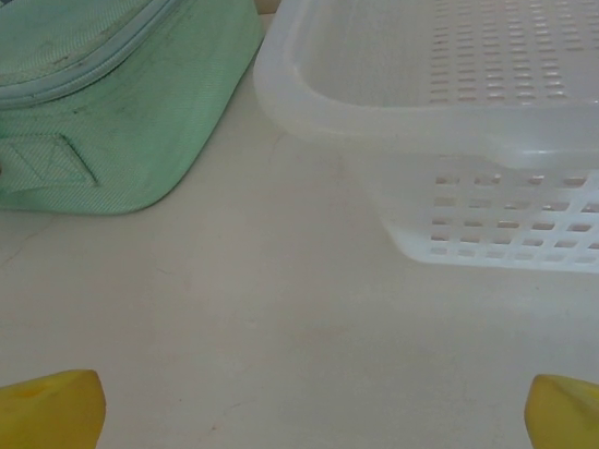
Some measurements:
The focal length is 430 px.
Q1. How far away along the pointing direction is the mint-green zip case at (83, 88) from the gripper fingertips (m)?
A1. Still 0.128 metres.

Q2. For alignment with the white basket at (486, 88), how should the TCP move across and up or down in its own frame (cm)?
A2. To line the gripper up with the white basket at (486, 88) in its own frame, it should move 10.0 centimetres to the right and 4.0 centimetres up.

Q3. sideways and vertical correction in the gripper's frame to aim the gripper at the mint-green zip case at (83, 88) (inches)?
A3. The gripper should go 4.0 inches to the left and 1.9 inches up.

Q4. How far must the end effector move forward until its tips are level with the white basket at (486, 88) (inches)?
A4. That'd be 7.7 inches.

